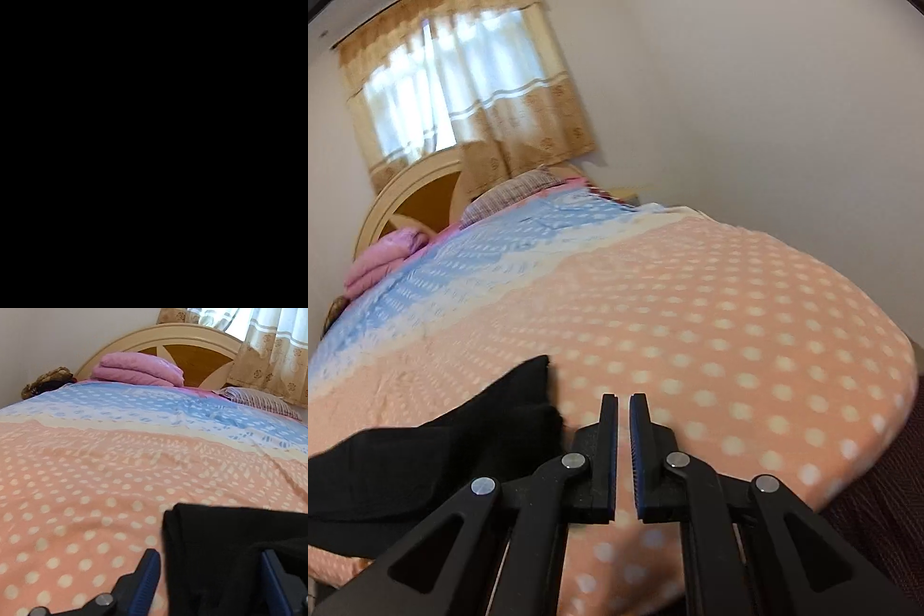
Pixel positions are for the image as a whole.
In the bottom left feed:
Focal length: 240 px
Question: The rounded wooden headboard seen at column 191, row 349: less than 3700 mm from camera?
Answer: yep

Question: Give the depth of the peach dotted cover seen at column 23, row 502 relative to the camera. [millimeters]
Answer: 196 mm

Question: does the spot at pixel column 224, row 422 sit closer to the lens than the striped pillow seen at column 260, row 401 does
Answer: yep

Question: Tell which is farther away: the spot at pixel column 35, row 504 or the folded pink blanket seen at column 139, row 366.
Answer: the folded pink blanket seen at column 139, row 366

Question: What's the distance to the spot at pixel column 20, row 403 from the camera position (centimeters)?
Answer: 62.3 cm

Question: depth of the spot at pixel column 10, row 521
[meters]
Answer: 0.171 m

